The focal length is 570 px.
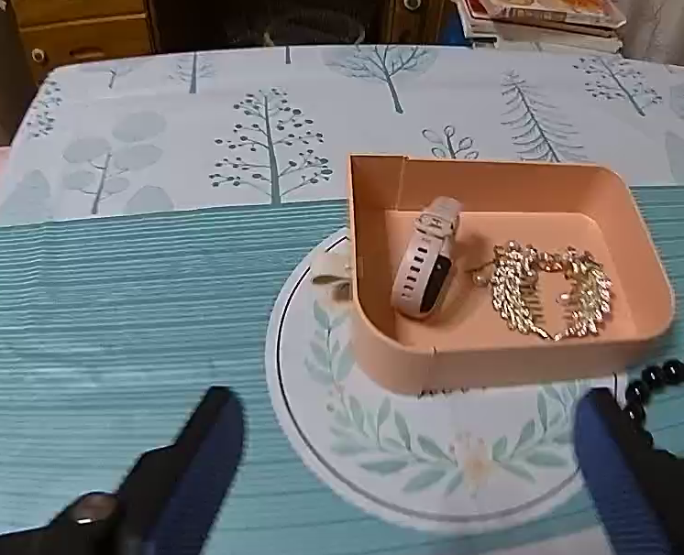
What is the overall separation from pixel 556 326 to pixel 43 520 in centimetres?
30.5

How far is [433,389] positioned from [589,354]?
0.274ft

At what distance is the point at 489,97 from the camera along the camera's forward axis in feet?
1.450

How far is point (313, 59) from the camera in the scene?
1.531 feet

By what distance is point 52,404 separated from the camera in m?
0.283

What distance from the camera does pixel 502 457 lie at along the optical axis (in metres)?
0.270

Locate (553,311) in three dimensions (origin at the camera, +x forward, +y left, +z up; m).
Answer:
(0.318, -0.125, -0.021)

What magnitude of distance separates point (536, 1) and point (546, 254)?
62.7 cm

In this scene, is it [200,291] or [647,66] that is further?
[647,66]

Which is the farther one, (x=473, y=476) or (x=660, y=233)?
(x=660, y=233)

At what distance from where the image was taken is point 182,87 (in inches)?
17.47

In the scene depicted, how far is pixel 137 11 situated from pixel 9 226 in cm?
86.4

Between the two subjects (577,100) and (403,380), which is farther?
(577,100)

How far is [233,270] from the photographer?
13.28 inches

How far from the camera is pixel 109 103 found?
1.422ft

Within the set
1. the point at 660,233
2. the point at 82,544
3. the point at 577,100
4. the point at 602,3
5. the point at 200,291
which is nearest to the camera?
the point at 82,544

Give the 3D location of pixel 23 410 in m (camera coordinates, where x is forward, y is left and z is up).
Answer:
(0.279, 0.183, -0.077)

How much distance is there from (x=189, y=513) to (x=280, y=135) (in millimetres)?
354

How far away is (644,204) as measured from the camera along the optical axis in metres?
0.376

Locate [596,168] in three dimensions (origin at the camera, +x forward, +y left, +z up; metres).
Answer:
(0.333, -0.163, 0.070)

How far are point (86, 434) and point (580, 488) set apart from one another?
0.261 m

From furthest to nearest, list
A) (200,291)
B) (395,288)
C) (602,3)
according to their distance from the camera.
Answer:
(602,3) > (200,291) > (395,288)

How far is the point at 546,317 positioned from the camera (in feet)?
1.034
